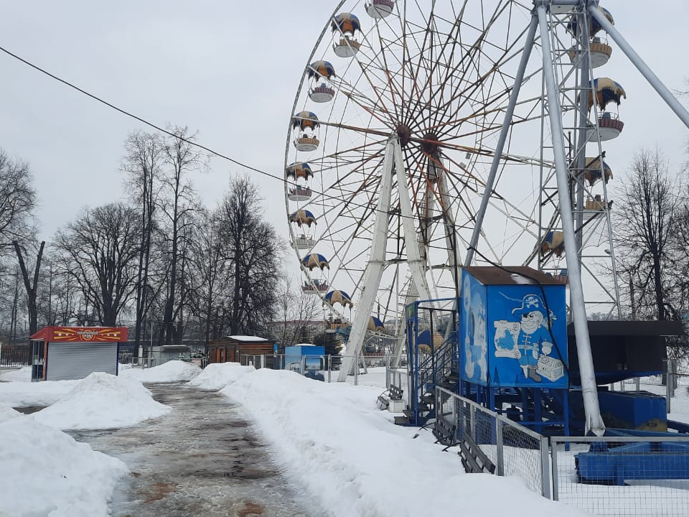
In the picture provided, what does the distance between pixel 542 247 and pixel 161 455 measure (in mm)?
12148

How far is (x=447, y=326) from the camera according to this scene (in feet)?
58.4

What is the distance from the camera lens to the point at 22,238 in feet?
150

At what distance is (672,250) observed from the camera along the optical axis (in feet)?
96.6

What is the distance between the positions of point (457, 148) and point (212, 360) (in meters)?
22.5

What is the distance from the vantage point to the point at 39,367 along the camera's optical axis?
3391 cm

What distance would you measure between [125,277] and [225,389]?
2630 cm

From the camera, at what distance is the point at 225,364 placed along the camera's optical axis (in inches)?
1333

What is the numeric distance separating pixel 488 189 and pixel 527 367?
5083mm

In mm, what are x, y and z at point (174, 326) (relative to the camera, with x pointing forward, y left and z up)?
(52141, 13451, -5356)

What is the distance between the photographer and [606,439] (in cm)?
616

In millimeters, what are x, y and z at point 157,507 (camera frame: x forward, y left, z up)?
(8218, 2324, -3095)

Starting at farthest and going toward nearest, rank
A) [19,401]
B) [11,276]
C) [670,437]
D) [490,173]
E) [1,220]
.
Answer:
[11,276] → [1,220] → [19,401] → [490,173] → [670,437]

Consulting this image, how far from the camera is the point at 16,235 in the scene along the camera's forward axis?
150ft

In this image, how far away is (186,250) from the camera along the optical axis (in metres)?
46.2

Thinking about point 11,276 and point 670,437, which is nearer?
point 670,437

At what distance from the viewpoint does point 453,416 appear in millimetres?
11486

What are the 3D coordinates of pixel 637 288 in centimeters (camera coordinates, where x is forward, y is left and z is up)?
(2985, -1351, -137)

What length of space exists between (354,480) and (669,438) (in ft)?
12.3

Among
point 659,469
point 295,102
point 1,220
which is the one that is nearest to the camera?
point 659,469

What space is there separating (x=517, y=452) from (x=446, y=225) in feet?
70.2

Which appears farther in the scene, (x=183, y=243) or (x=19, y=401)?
(x=183, y=243)
